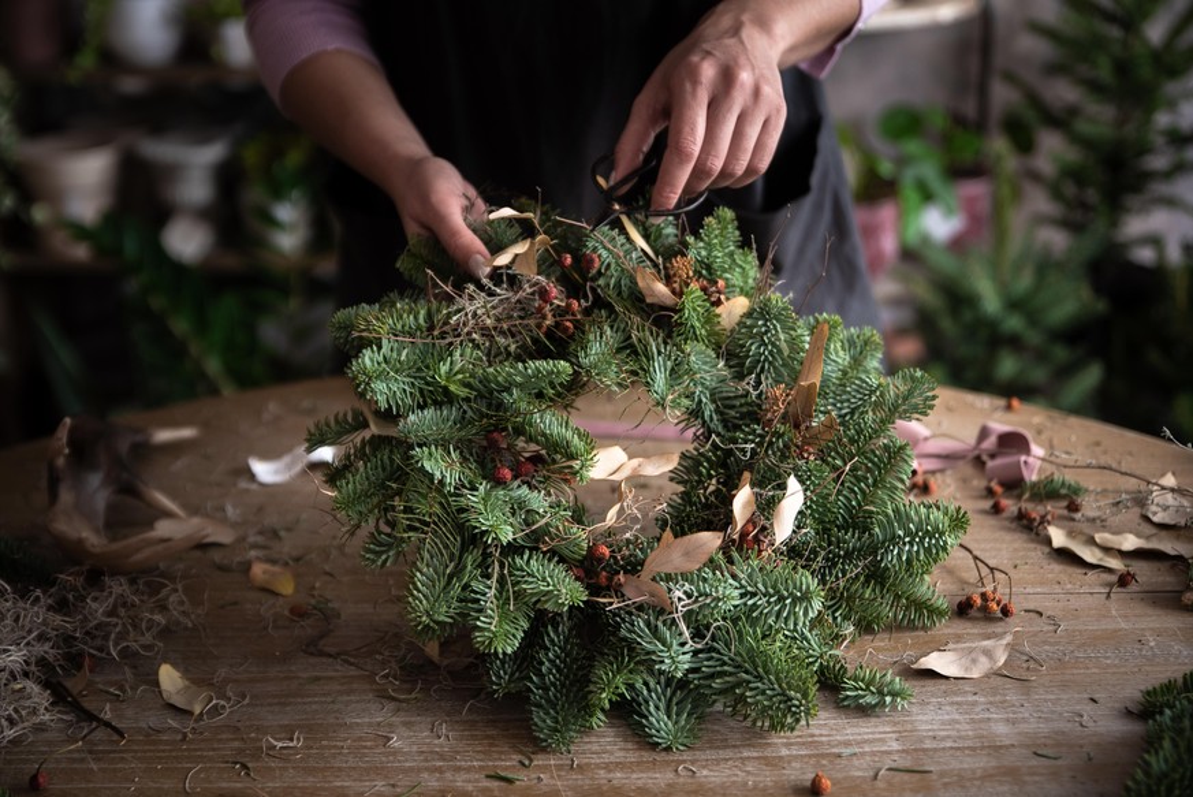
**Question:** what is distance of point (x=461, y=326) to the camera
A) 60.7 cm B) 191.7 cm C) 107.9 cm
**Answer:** C

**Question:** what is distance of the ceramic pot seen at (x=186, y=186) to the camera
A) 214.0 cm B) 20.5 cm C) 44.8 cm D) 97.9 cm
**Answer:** A

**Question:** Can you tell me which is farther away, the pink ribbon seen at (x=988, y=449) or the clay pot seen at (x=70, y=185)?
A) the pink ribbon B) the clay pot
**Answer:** B

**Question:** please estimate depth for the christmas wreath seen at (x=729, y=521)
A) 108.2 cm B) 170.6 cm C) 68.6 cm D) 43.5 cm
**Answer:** A

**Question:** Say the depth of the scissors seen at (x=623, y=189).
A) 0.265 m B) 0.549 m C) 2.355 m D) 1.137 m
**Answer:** D

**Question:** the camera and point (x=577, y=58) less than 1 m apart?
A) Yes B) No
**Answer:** B

